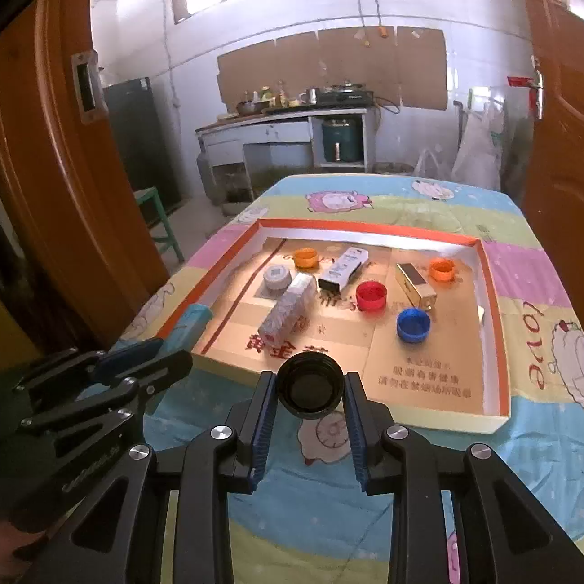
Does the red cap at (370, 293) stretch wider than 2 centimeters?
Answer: yes
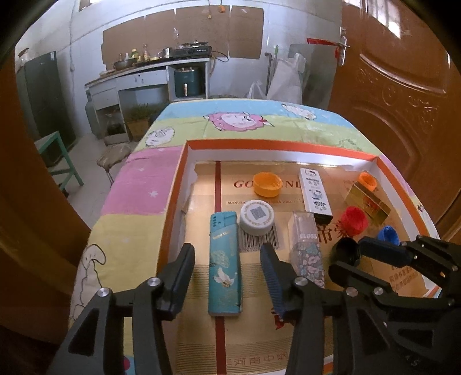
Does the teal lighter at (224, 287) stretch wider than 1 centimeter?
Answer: yes
